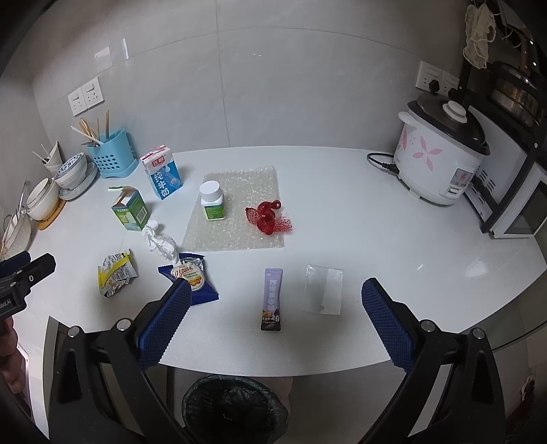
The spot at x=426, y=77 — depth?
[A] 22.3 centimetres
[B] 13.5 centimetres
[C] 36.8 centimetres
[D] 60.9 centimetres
C
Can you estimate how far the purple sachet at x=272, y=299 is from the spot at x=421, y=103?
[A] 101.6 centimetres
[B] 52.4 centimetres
B
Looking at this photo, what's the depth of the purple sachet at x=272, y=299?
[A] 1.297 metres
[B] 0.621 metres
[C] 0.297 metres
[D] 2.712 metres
C
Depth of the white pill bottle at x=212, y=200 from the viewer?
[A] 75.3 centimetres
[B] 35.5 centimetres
B
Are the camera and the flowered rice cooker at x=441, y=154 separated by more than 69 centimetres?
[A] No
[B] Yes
A
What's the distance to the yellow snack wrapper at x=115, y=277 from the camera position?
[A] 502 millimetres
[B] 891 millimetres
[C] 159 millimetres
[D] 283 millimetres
D
